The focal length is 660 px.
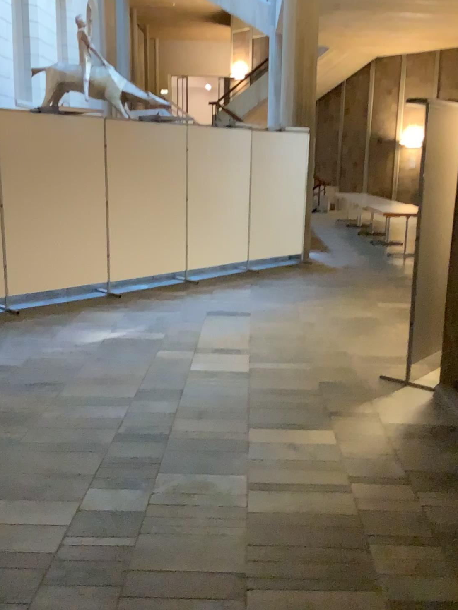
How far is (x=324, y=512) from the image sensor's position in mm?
2968

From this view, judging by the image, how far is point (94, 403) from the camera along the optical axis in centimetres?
414

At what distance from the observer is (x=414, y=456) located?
3.51m

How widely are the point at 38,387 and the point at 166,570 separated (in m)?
2.09

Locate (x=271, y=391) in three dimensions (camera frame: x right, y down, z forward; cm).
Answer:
(28, 57, 439)

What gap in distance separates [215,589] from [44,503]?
0.98m

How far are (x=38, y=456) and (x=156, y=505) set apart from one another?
2.66ft

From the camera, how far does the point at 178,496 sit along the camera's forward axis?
3.09 meters

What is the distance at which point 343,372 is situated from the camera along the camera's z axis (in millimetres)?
4718

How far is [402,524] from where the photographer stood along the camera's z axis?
2.86 m

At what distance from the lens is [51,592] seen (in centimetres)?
240

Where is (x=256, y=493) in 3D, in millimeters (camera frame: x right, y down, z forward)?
(129, 891, 3132)

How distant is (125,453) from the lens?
11.5 feet

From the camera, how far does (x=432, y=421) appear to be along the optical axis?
397 cm

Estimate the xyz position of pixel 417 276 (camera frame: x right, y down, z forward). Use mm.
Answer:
(1342, -205, 4650)
